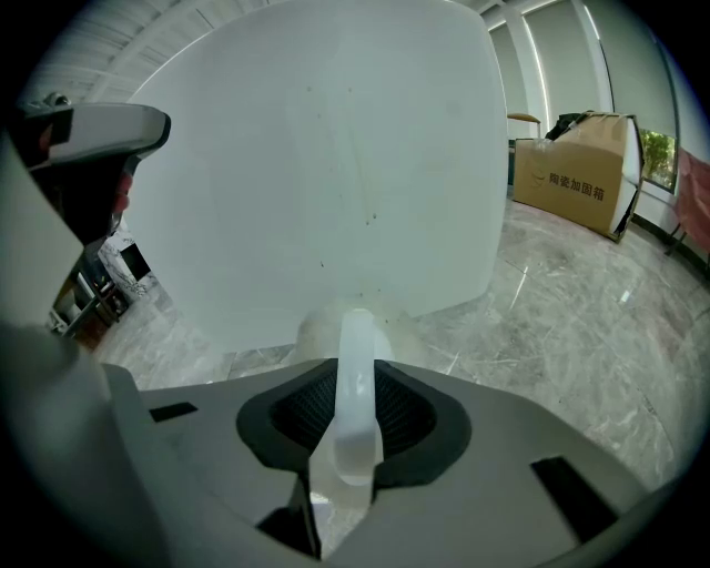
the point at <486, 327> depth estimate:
28.0 cm
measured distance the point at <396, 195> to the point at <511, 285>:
38.8 cm
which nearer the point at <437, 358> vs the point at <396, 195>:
The point at <396, 195>
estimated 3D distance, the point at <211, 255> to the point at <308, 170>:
19.9 cm
